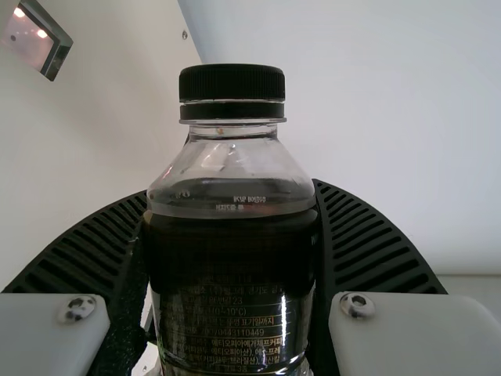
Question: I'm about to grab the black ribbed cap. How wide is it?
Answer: roughly 10 mm

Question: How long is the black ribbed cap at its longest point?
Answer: About 35 mm.

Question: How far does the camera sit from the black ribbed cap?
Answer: I'd estimate 96 mm.

